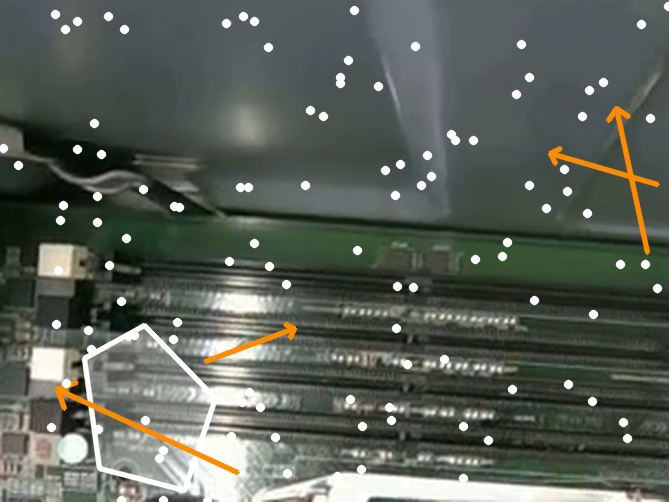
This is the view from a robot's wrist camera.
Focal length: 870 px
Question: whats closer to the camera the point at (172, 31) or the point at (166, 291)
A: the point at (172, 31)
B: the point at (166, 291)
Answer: A

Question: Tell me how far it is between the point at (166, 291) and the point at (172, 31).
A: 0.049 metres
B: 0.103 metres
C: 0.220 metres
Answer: B

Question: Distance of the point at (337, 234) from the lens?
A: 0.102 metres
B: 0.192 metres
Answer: B

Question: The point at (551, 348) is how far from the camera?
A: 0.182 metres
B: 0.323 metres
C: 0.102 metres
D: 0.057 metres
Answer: A

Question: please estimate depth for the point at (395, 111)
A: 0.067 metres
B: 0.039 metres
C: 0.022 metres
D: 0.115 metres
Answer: D

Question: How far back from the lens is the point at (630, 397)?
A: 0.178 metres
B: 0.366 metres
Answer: A

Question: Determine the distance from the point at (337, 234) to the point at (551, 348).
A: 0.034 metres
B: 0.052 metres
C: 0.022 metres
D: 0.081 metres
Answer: B

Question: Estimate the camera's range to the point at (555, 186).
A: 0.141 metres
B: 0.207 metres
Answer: A

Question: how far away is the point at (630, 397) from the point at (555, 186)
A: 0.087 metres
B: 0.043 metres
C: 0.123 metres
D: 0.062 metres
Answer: D

